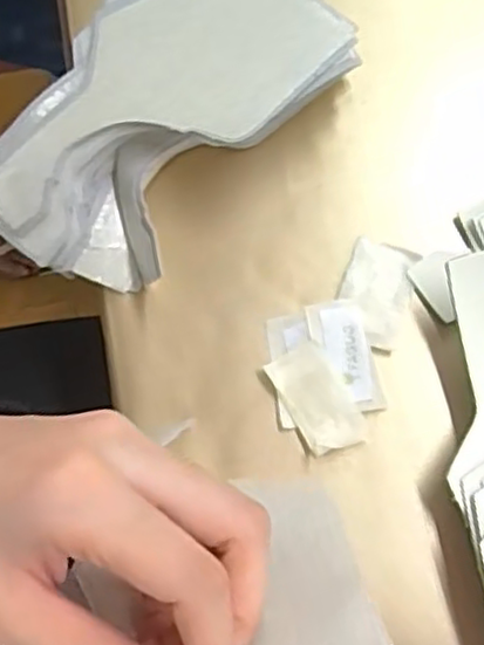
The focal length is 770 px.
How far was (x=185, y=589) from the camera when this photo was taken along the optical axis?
20.2 cm

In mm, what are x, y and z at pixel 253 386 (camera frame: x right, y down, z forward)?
(6, 31, 375)

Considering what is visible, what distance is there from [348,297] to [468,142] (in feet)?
0.36

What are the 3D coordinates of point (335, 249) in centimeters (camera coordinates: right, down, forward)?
(4.8, -3.7, 38.7)

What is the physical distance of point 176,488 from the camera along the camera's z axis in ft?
0.72

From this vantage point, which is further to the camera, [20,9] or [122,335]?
[20,9]

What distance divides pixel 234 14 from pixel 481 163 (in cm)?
14.5

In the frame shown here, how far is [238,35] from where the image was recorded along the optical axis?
0.37 meters

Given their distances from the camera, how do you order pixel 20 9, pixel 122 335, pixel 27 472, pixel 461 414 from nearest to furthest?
pixel 27 472 → pixel 461 414 → pixel 122 335 → pixel 20 9

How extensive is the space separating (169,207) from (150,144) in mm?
35

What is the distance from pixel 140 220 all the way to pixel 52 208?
0.04 meters

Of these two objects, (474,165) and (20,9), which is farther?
(20,9)

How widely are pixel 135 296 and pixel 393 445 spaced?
0.15m

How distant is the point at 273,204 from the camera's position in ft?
1.30

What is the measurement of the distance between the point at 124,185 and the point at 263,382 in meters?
0.12

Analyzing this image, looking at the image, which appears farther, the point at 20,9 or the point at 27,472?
the point at 20,9

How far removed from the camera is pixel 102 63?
1.234ft

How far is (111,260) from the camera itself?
0.39 m

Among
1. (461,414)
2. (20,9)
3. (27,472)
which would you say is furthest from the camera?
(20,9)

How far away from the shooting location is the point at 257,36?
1.197 feet

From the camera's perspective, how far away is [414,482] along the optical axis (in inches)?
14.19

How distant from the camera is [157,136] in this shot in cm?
38.4

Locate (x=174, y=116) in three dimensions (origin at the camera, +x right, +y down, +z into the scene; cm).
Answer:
(-3.1, -9.6, 36.1)
